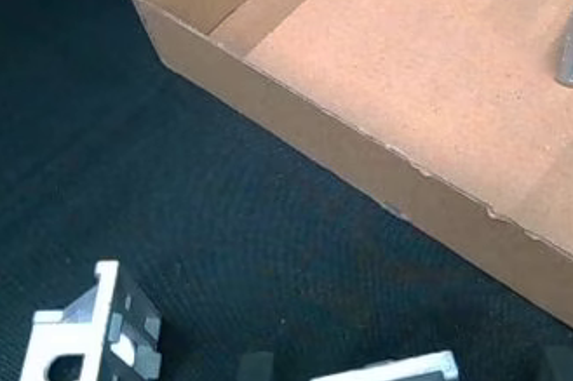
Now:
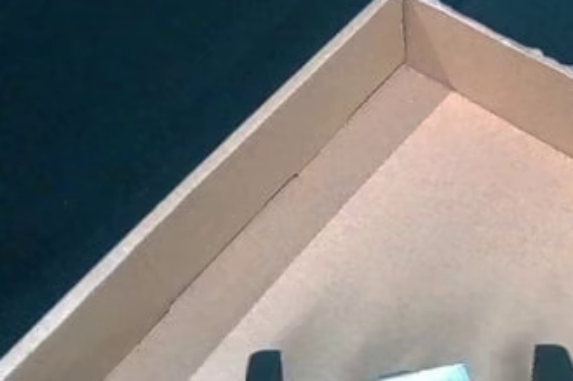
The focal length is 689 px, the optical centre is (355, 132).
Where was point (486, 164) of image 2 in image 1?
out of view
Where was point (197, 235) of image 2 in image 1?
out of view
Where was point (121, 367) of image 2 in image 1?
[248, 1]
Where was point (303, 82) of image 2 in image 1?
out of view
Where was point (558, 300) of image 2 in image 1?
out of view
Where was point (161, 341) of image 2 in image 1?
out of view
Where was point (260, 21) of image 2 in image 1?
out of view
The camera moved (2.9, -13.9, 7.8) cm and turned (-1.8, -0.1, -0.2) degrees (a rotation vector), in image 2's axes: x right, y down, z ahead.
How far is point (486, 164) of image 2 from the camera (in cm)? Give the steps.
Same point in image 1: out of view, so can't triangulate
Estimated depth ≈ 24.8 cm
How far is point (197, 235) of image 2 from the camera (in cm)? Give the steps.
Same point in image 1: out of view, so can't triangulate
Estimated depth ≈ 21.8 cm
